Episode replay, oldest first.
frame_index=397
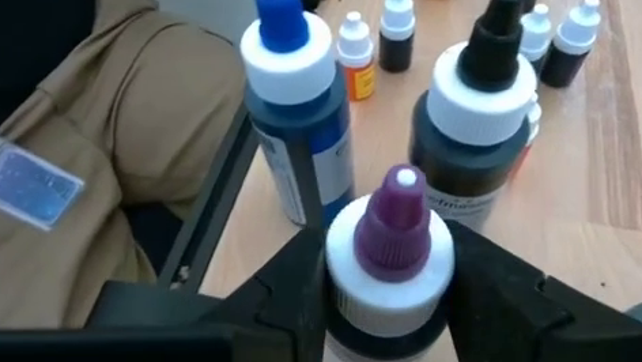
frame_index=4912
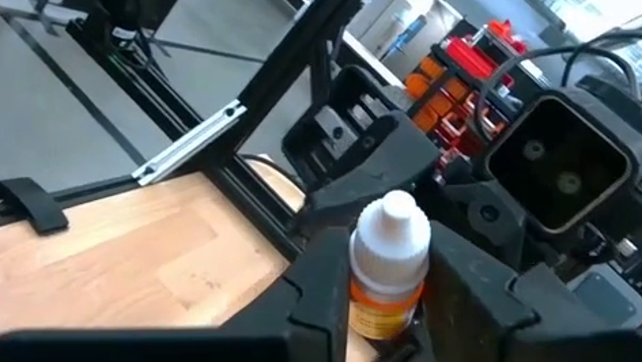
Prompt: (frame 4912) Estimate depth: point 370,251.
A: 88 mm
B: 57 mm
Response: A: 88 mm

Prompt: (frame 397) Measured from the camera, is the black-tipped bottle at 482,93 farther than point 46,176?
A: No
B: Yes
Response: A: No

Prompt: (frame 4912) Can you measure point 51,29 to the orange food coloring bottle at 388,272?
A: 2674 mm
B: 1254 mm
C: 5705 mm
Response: A: 2674 mm

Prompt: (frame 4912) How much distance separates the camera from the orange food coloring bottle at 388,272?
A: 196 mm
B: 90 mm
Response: B: 90 mm

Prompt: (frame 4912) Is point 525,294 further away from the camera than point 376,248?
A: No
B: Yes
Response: A: No

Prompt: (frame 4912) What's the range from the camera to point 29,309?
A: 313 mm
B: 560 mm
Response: A: 313 mm

